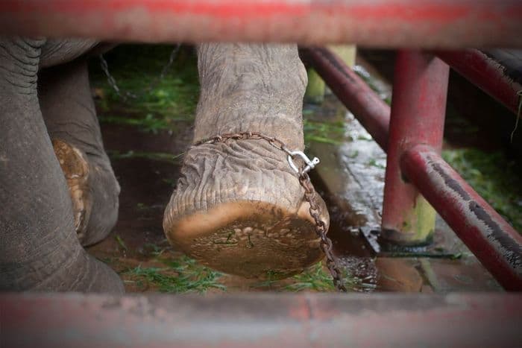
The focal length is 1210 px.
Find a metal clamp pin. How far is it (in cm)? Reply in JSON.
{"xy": [306, 160], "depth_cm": 226.4}
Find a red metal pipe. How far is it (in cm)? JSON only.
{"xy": [406, 134], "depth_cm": 298.2}
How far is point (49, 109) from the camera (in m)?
3.093
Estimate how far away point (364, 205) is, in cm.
341.4
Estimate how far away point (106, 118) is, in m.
4.149
